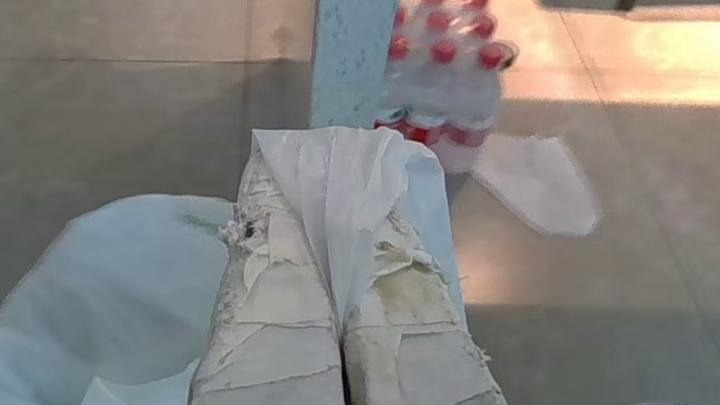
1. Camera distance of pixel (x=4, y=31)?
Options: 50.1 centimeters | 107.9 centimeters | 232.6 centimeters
107.9 centimeters
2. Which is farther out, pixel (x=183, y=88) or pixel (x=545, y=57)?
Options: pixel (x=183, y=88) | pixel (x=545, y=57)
pixel (x=545, y=57)
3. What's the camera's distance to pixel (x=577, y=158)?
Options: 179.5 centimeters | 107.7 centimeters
107.7 centimeters
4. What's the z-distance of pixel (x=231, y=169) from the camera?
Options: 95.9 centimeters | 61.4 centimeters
95.9 centimeters
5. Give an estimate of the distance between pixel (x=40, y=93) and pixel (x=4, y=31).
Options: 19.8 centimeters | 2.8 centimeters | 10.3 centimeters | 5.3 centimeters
19.8 centimeters
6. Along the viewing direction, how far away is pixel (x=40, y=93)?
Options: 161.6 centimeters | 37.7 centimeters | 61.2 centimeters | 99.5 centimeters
99.5 centimeters
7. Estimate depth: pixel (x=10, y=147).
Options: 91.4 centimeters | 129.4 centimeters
91.4 centimeters
